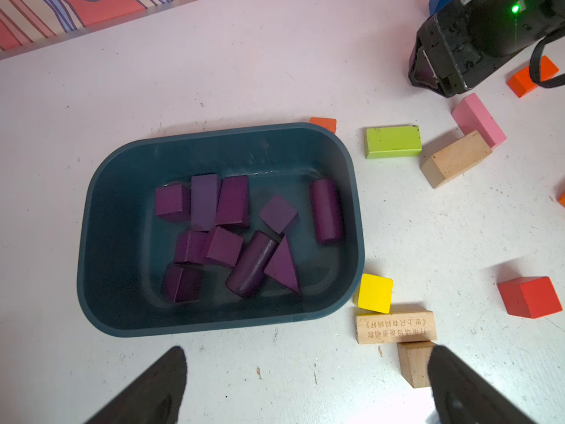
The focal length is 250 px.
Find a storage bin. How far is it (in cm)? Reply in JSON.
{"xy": [102, 240], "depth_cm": 23.1}
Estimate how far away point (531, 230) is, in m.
0.269
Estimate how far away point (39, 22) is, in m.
0.362
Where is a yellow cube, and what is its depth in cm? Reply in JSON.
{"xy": [373, 293], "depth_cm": 23.2}
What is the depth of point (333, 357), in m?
0.248
